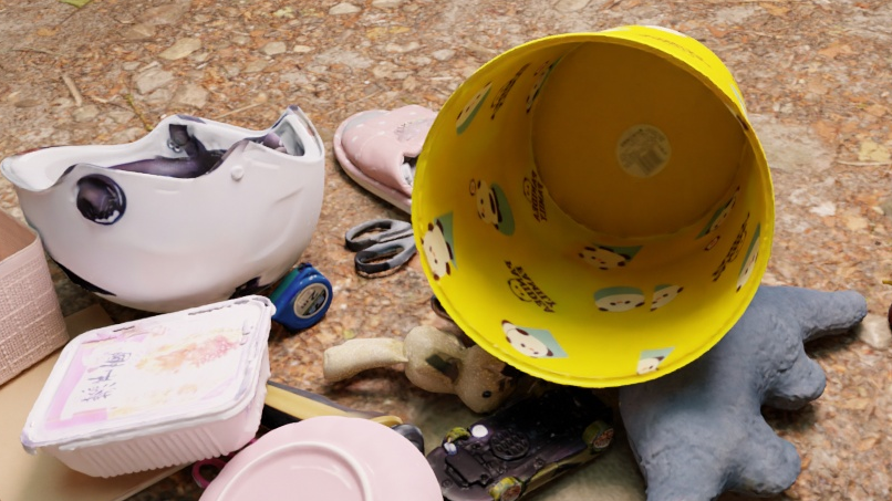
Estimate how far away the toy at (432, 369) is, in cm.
79.4
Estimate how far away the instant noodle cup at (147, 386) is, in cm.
74.1
